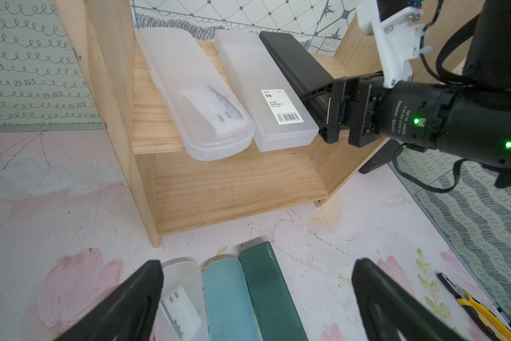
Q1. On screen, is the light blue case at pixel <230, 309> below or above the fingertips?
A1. below

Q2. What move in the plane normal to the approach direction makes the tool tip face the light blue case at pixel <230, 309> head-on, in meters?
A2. left 0.047; down 0.293

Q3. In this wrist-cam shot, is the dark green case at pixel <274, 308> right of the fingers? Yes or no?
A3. yes

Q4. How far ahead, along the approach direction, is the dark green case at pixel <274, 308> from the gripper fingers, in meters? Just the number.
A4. 0.144

